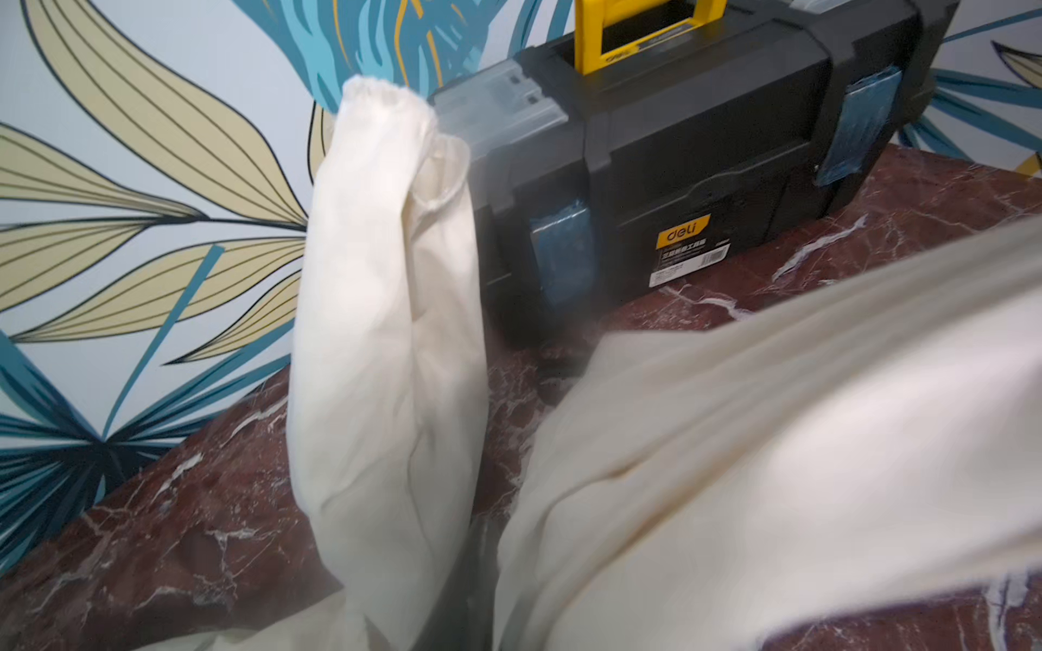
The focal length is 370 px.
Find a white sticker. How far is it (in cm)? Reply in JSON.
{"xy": [718, 254], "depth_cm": 36.5}
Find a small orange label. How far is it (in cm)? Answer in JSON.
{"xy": [678, 234], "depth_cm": 32.5}
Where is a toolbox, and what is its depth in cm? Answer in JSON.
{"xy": [664, 136], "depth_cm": 25.5}
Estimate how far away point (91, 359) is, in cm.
33.3
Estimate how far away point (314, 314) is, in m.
0.165
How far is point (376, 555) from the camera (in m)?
0.213
